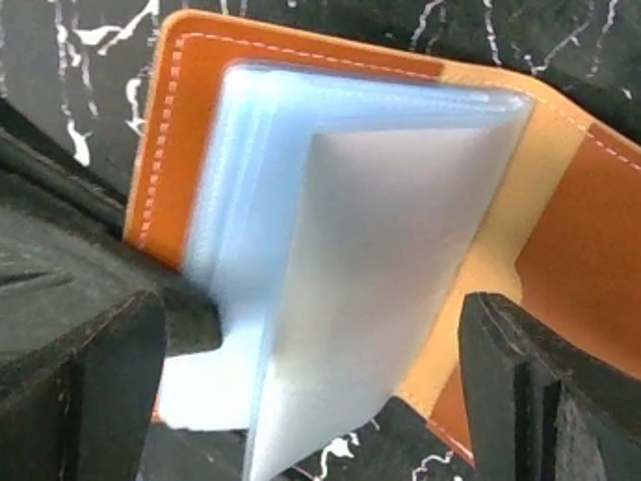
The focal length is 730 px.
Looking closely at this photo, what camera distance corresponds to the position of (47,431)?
8.6 centimetres

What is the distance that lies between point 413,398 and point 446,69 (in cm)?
10.1

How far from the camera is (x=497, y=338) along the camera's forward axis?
0.369 feet

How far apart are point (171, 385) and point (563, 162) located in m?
0.105

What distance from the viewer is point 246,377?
0.174m

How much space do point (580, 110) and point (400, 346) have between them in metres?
0.076

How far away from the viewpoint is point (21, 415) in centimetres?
8.5

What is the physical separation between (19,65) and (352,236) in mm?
182

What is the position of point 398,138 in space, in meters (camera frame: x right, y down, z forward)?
(0.015, -0.020, 0.141)

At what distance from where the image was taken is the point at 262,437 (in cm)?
17.6

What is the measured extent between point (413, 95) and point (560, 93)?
0.149 feet

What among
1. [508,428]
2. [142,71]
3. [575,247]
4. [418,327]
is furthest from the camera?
[142,71]

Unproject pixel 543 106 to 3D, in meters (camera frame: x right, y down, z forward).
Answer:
(0.051, -0.031, 0.165)

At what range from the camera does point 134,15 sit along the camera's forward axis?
23.2 cm

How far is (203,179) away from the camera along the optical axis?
150 mm

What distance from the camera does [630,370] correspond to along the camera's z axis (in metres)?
0.172

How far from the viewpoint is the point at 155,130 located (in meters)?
0.150

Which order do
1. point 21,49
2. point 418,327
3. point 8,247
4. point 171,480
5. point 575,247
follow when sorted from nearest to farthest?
1. point 8,247
2. point 575,247
3. point 418,327
4. point 21,49
5. point 171,480

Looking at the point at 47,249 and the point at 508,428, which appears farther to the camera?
the point at 47,249

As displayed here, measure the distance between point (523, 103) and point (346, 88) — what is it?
50 mm

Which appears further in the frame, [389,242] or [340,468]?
[340,468]

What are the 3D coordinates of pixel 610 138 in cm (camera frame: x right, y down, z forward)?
(6.4, -2.3, 15.8)

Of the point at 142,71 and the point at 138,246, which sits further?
the point at 142,71
